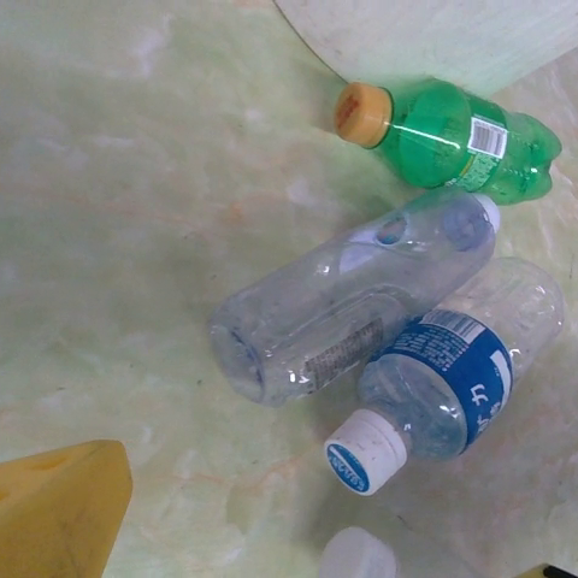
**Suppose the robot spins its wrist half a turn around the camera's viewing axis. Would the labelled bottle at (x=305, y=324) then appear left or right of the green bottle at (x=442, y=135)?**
right

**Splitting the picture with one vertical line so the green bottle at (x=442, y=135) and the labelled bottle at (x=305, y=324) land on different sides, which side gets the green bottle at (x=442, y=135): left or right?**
right

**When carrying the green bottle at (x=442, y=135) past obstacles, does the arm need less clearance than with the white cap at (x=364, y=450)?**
no

